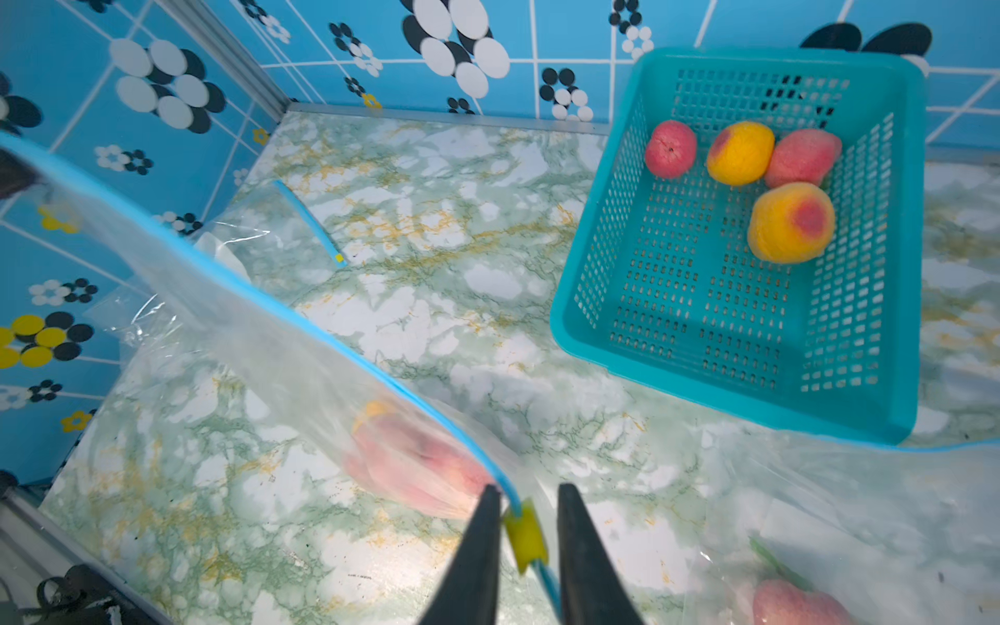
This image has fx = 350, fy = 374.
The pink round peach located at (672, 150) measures 0.057m across.
